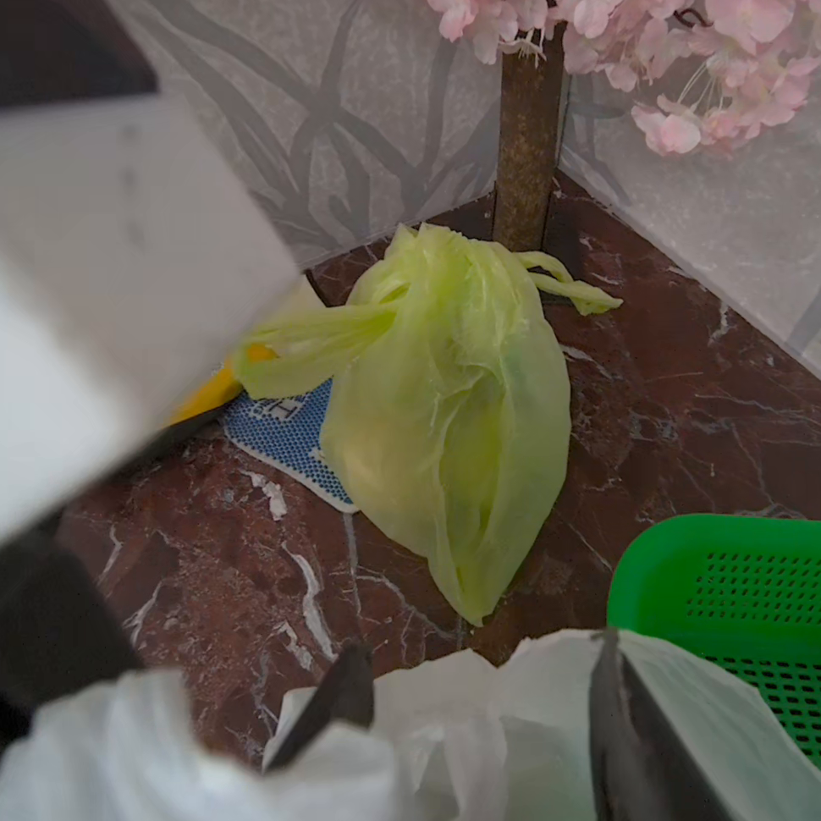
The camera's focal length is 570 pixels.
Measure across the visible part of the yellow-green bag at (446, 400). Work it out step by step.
Actual span ≈ 21.2 cm
Endpoints: (348, 496), (572, 280)
Span in the image = sqrt((572 - 348)^2 + (496 - 280)^2) = 311 px
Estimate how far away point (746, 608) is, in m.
0.38
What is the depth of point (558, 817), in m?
0.10
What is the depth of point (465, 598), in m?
0.35
